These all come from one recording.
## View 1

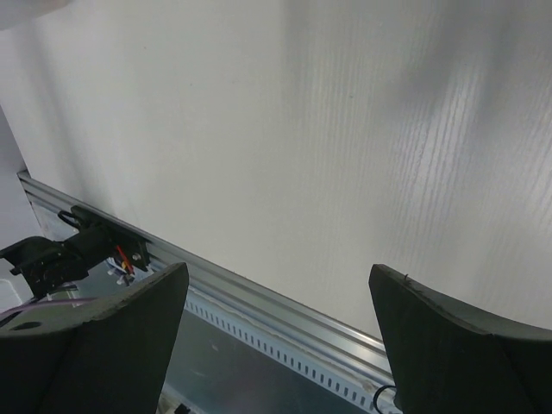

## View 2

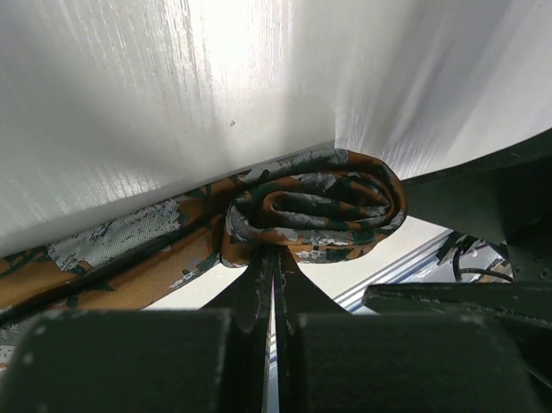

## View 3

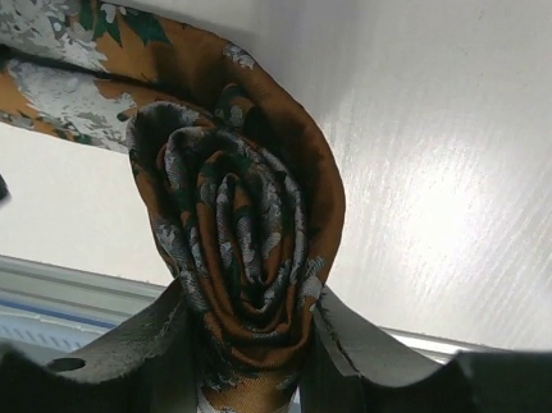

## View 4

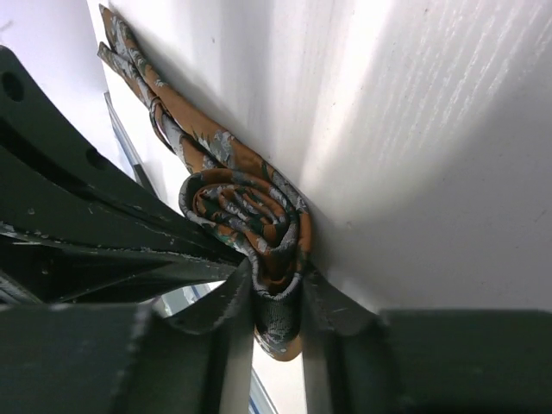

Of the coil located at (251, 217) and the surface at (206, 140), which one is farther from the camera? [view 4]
That's the surface at (206, 140).

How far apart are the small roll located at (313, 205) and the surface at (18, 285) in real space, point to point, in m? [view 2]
They're about 0.102 metres apart.

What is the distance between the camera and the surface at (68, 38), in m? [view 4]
It's 0.531 metres away.

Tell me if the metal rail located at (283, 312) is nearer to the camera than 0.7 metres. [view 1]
yes

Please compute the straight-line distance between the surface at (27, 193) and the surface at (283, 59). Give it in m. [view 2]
Straight line: 0.086 metres.

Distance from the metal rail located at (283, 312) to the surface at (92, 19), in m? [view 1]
Best guess: 0.419 metres.

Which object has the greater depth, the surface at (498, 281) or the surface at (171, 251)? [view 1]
the surface at (171, 251)

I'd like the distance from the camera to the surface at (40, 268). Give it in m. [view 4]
Around 0.120 metres.

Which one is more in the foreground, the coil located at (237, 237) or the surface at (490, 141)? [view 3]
The coil located at (237, 237) is closer.

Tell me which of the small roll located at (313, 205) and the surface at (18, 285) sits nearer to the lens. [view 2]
The surface at (18, 285) is closest.

